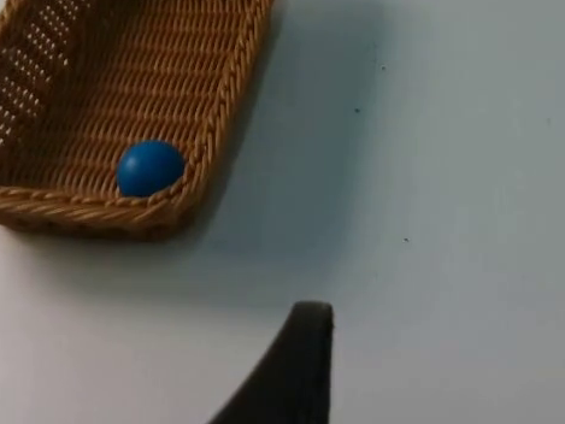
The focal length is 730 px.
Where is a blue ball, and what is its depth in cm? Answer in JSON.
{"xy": [149, 168], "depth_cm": 44.8}
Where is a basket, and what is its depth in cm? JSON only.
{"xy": [123, 43], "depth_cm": 58.4}
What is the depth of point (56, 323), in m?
0.436
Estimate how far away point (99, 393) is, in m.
0.407
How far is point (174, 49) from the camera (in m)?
0.577
